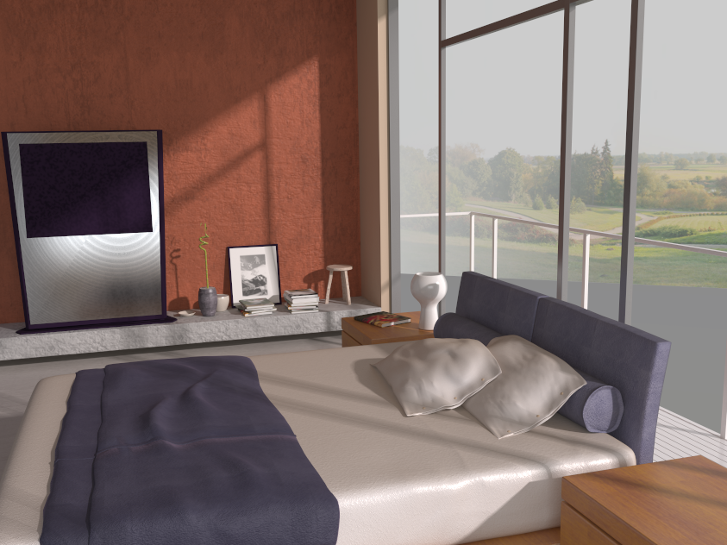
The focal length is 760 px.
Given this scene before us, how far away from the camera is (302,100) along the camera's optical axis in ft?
22.6

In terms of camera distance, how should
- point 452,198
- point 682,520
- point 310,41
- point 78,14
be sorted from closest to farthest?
1. point 682,520
2. point 78,14
3. point 310,41
4. point 452,198

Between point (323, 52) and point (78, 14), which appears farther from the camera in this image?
point (323, 52)

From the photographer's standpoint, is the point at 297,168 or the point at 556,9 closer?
the point at 556,9

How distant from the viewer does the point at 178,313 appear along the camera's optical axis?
6545 mm

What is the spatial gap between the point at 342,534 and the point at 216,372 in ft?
4.71

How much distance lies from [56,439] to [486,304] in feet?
7.31

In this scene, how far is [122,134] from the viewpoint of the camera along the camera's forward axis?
240 inches

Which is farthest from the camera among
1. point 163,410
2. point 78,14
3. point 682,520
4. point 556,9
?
point 78,14

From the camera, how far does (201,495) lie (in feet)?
7.83

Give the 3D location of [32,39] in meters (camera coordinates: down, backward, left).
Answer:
(-1.89, -6.15, 2.69)

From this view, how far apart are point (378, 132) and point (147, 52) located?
6.78 ft

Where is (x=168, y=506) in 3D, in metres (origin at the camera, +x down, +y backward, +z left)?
(0.71, -2.31, 0.59)

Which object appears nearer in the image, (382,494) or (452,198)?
(382,494)

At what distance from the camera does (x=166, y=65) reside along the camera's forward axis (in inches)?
256

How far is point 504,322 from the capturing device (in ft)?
12.8

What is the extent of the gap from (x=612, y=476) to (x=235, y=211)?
4881mm

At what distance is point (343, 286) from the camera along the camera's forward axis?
7.11m

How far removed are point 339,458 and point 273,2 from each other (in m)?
5.04

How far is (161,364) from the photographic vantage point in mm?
3881

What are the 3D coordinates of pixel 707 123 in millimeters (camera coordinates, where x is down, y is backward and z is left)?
(-4004, -20895, -9260)

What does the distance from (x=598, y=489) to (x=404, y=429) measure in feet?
2.63

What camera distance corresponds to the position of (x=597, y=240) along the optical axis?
73.5 ft
